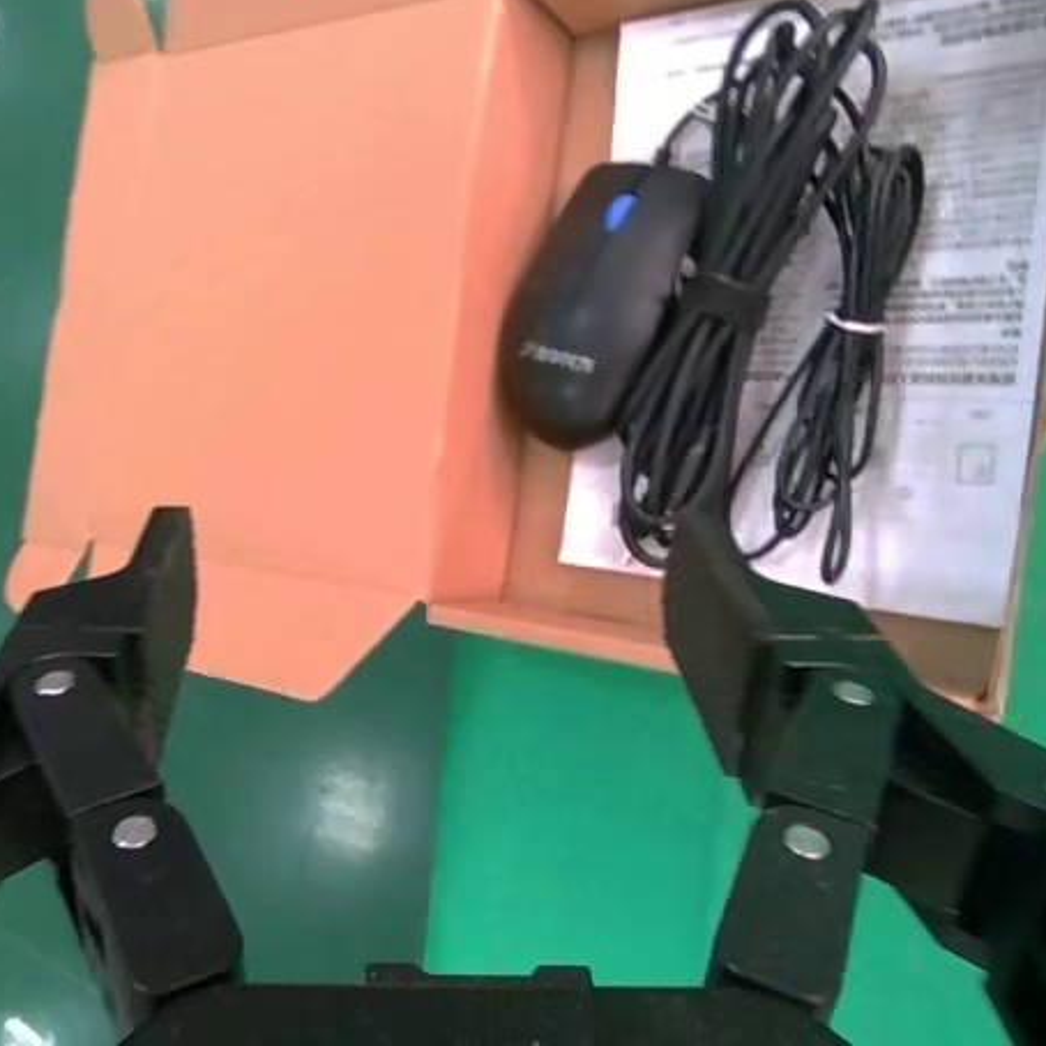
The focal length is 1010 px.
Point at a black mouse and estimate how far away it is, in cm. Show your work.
Pixel: (586, 309)
Edge pixels: (533, 431), (651, 164)
Apparent size = √((651 − 533)² + (431 − 164)²) = 292 px
Physical size ≈ 9.8 cm
Depth = focal length × physical size ÷ apparent size = 1010 × 9.8 ÷ 292 = 33.9 cm
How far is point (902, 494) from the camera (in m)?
0.30
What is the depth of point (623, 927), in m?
0.35
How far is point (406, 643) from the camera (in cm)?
40.8
